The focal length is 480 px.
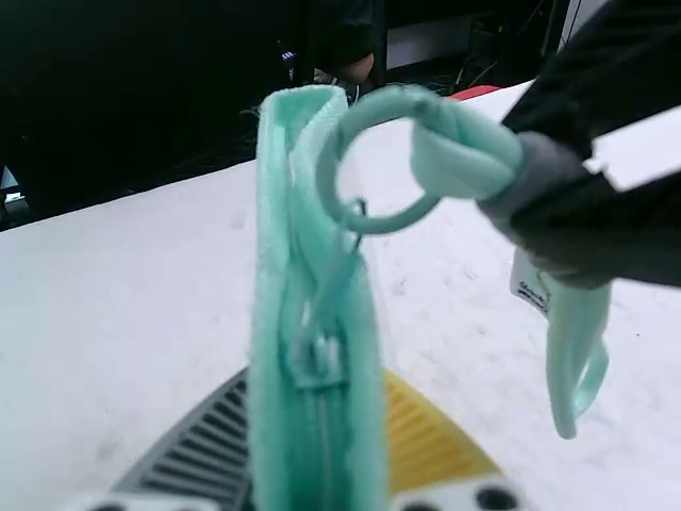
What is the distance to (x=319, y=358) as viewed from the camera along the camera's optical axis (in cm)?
9.0

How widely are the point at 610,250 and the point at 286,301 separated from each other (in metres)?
0.059

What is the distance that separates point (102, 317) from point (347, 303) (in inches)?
13.34

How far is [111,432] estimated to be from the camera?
0.986 ft

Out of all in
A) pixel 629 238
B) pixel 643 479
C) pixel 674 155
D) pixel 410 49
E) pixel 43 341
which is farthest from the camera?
pixel 410 49

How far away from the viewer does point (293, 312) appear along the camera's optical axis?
0.312 feet

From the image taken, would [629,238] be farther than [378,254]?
No

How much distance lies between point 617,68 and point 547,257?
0.038 metres

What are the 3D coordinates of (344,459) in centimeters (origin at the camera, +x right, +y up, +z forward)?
(0.1, -3.6, 8.5)

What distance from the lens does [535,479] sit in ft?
0.883

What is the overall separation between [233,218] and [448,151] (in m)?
0.401

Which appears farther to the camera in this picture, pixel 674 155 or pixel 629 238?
pixel 674 155

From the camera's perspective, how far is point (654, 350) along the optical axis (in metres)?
0.333

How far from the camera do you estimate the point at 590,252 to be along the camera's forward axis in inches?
3.26

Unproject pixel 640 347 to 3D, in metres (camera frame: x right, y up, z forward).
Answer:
(0.209, -0.063, 0.335)

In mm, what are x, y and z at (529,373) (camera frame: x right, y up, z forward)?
(127, -78, 323)

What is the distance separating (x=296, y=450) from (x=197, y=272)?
349mm

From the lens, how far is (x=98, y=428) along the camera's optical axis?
304 mm

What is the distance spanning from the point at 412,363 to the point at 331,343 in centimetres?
25.3

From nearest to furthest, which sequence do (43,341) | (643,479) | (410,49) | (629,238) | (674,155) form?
(629,238), (643,479), (43,341), (674,155), (410,49)

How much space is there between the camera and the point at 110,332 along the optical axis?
0.364 m

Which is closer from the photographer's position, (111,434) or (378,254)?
(111,434)

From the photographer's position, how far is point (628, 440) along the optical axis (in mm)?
284
